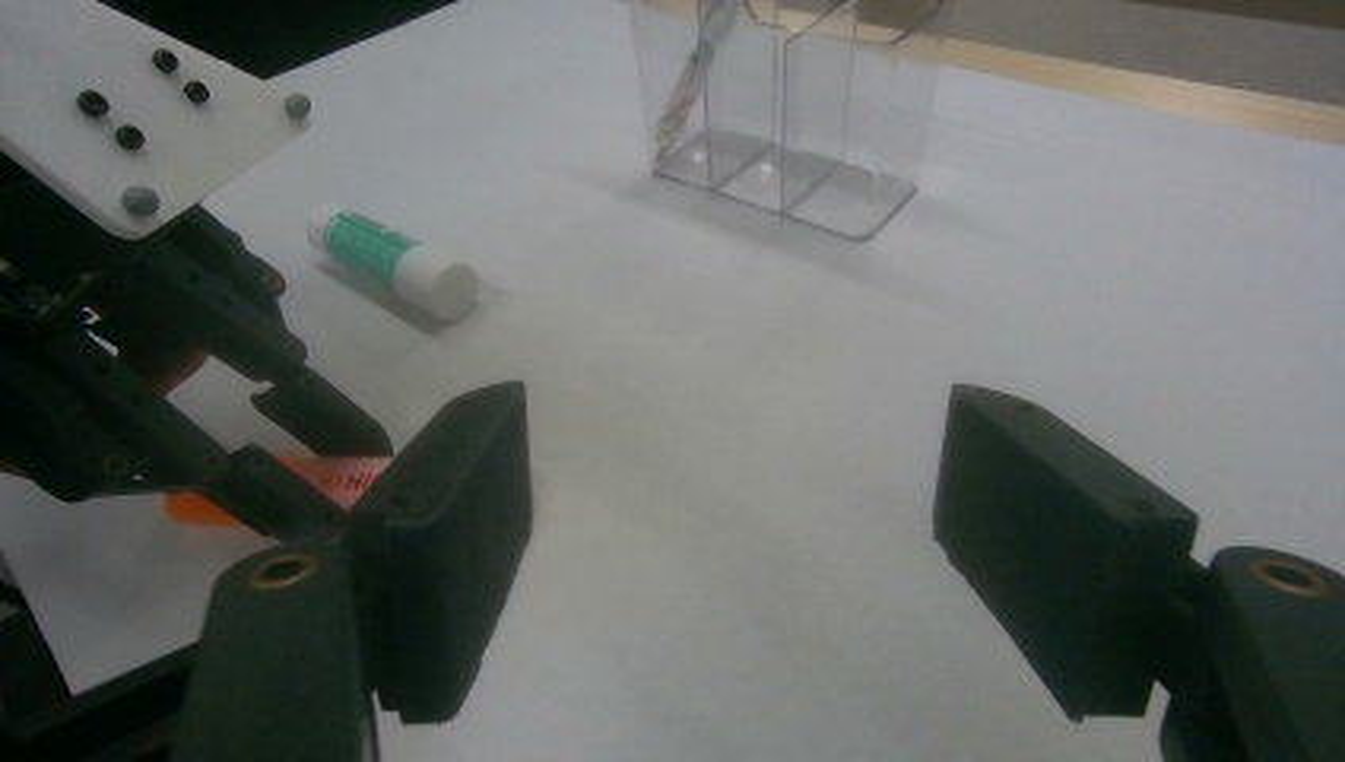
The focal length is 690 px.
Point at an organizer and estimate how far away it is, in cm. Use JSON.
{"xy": [788, 84], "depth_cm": 27.9}
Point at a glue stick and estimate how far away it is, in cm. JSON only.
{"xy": [426, 277], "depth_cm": 28.0}
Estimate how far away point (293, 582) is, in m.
0.061
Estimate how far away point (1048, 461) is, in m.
0.076
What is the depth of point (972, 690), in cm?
17.4
